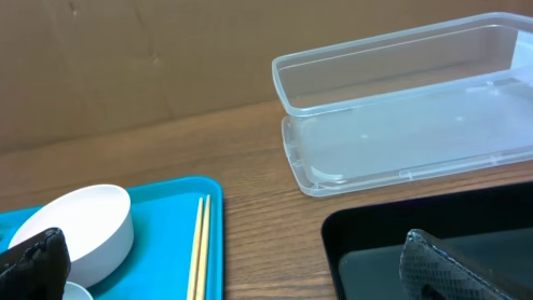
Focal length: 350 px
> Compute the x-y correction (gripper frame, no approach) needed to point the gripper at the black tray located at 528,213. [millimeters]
Right: 240mm and down: 116mm.
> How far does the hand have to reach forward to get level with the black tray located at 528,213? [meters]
0.156m.
